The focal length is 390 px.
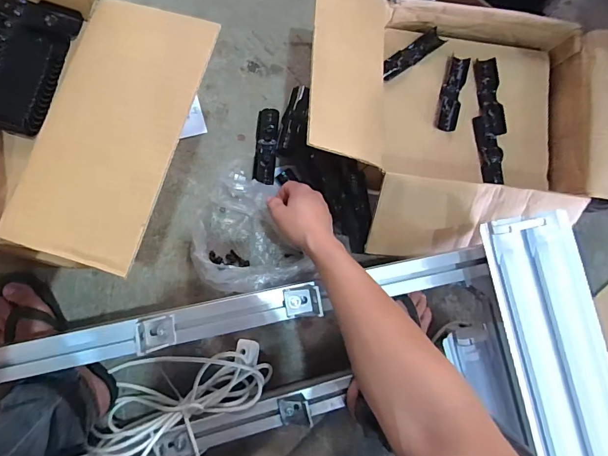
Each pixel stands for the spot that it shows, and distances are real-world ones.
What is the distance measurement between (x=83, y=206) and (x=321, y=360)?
0.45 metres

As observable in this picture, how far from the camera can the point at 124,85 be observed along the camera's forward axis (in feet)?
1.18

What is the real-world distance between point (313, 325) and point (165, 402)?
261 mm

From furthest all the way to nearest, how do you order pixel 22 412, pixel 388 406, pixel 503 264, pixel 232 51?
pixel 232 51 > pixel 503 264 > pixel 22 412 > pixel 388 406

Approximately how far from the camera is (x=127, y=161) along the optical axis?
1.140 feet

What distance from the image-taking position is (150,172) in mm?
346

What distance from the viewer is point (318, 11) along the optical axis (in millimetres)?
507

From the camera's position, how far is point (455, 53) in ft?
2.17

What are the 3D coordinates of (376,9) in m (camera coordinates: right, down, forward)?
(0.106, -0.328, 0.584)

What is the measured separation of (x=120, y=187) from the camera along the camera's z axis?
0.34 metres

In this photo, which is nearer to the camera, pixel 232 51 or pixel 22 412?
pixel 22 412

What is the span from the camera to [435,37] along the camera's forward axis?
0.66m

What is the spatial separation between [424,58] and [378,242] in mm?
321

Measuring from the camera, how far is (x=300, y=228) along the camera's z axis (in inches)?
20.00

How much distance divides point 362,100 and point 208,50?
252 millimetres

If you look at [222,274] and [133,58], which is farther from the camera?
[222,274]

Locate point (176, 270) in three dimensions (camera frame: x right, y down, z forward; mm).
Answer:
(-210, 69, 629)

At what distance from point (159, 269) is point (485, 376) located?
511 mm

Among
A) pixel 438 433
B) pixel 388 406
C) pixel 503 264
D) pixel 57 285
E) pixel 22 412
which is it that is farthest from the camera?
pixel 57 285

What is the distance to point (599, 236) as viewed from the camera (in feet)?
2.59

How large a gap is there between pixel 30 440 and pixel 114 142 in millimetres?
318

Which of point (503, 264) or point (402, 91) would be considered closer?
point (503, 264)

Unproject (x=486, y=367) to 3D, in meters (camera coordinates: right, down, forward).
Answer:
(0.264, 0.202, 0.621)
